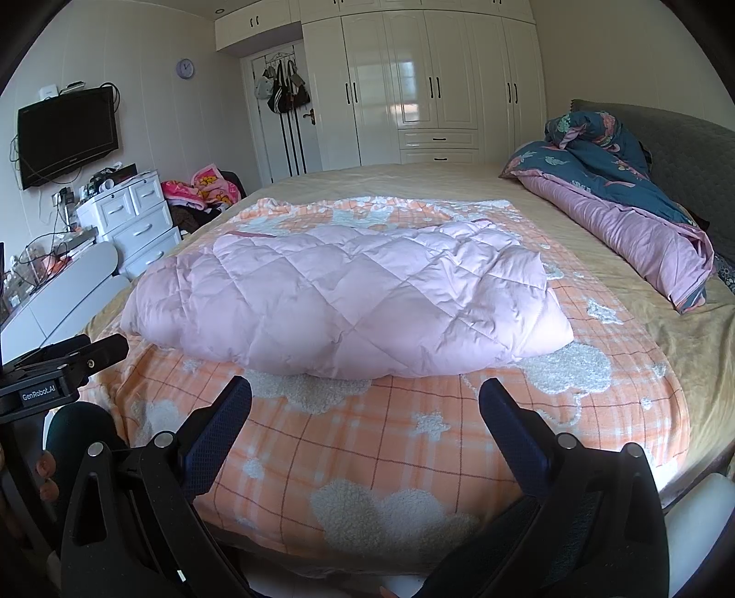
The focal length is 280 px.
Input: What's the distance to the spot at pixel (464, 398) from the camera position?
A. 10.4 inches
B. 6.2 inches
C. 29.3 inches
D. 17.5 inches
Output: A
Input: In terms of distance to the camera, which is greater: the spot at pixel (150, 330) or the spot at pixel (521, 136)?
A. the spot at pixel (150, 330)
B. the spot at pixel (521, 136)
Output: B
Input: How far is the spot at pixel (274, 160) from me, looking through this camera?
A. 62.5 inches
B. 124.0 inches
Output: B
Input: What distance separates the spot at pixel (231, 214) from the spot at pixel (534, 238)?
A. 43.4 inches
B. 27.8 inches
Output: A
